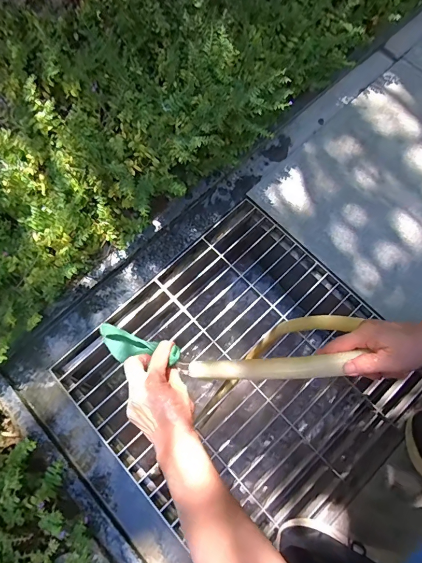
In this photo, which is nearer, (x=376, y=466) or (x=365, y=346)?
(x=365, y=346)

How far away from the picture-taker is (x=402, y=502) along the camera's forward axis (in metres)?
0.659

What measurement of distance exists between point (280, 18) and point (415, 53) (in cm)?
43.4

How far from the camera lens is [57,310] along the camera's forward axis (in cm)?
75.8

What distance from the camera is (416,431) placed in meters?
0.653

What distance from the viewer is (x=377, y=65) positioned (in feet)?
3.199

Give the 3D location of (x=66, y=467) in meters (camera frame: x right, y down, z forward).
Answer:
(-0.281, 0.360, 0.680)

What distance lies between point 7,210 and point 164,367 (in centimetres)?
49.6

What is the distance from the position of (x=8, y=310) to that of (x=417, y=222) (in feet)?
2.945

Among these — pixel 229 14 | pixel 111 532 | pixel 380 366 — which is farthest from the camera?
pixel 229 14

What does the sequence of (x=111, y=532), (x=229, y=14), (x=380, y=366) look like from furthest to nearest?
(x=229, y=14), (x=111, y=532), (x=380, y=366)

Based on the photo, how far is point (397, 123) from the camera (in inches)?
34.45

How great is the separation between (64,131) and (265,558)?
2.542 ft

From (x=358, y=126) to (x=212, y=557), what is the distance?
3.053 ft

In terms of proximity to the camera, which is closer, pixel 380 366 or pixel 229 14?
pixel 380 366

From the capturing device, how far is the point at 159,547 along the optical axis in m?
0.653

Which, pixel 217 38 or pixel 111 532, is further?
pixel 217 38

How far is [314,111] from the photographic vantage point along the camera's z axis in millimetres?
900

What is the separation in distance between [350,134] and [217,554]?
0.897 m

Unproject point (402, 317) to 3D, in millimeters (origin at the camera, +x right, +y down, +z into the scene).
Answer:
(410, 77, 753)

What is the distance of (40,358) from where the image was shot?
0.755 meters

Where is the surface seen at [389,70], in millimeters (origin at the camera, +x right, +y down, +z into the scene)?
(475, -562, 934)

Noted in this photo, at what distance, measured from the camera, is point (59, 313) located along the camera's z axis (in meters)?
0.760
